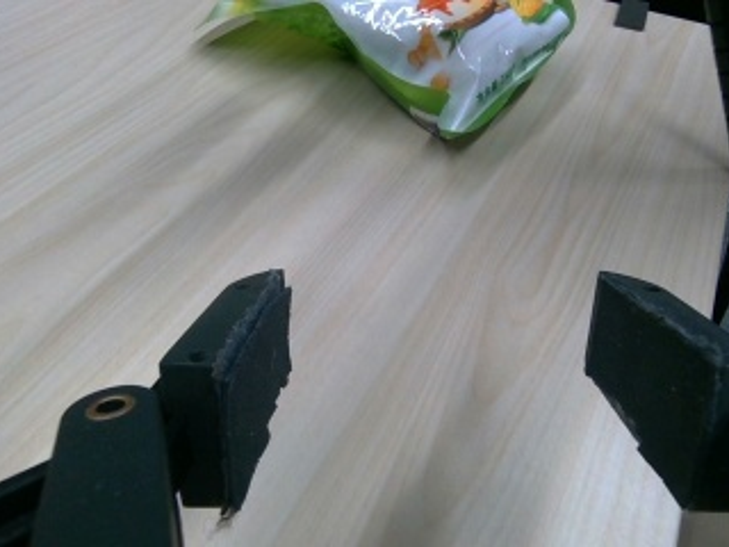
Check if the bag near (424, 51) is closer to camera than the spot at (392, 340). Answer yes or no. Answer: no
Given the spot at (96, 231) and the spot at (648, 53), return the one farther from the camera. Answer: the spot at (648, 53)
From the camera, how far is the spot at (504, 94)? Answer: roughly 9.7 in
Is the spot at (443, 377) nearer than 3 in to the camera or not? Answer yes or no. Answer: no
Of the spot at (17, 354) and the spot at (657, 388), which has the smaller depth? Answer: the spot at (657, 388)
In the actual world, the spot at (443, 377) is how far from the bag near (424, 51)? Answer: roughly 6.3 in
